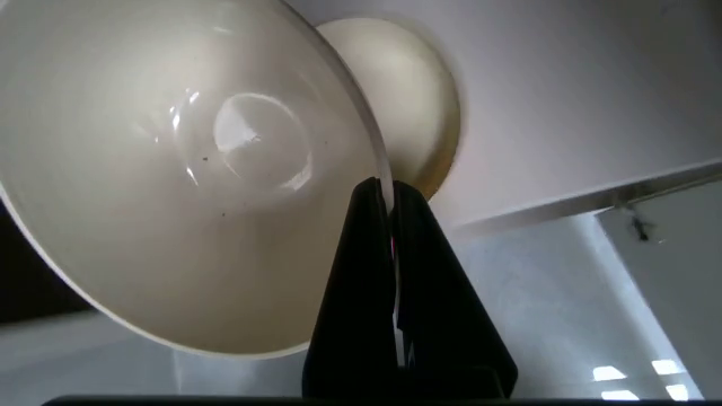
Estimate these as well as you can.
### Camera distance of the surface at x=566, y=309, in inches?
About 21.4 inches.

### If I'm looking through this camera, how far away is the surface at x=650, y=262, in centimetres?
About 37.5 centimetres.

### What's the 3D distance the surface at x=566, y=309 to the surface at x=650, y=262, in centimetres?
About 19.6 centimetres.

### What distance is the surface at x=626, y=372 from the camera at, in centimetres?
About 50.6 centimetres.

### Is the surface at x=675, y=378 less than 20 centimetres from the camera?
No.

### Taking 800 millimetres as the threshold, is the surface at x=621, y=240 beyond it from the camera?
No.

